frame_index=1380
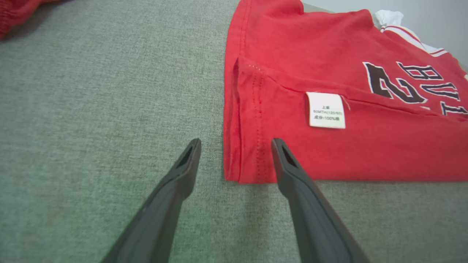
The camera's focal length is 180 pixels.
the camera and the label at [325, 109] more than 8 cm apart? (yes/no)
Yes.
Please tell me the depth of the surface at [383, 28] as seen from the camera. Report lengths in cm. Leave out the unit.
26.5
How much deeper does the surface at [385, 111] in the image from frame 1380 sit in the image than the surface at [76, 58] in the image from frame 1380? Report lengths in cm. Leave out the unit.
2.6
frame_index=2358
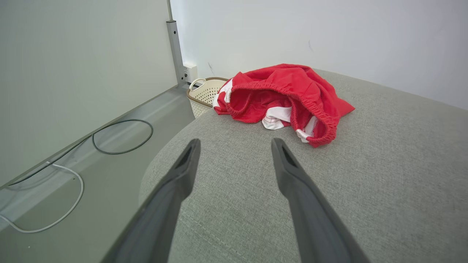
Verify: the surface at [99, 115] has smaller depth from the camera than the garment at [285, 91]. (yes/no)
No.
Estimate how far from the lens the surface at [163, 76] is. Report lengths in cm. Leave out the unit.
82.5
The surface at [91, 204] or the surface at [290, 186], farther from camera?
surface at [91, 204]
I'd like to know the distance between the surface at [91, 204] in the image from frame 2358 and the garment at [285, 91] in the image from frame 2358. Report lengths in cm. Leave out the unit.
63.4
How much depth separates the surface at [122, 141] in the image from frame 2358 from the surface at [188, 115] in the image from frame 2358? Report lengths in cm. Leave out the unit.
13.7
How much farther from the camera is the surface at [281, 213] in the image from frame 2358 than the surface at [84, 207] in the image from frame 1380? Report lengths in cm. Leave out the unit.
8.6
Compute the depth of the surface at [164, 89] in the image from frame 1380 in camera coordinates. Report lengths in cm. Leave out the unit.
12.3
